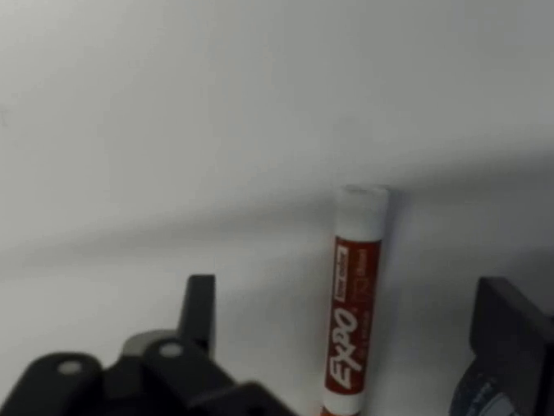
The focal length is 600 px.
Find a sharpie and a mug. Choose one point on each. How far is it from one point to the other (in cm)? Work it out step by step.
Sharpie: at (354, 310), depth ≈ 22.9 cm
Mug: at (487, 404), depth ≈ 21.8 cm
Gap in the image plane ≈ 5.6 cm
Depth gap = 22.9 - 21.8 = 1.1 cm
Distance = sqrt(gap in the image plane^2 + depth gap^2) = sqrt(5.6^2 + 1.1^2) = 5.7 cm
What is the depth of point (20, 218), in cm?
23.3
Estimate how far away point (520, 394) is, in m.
0.136
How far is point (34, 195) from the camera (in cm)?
23.0
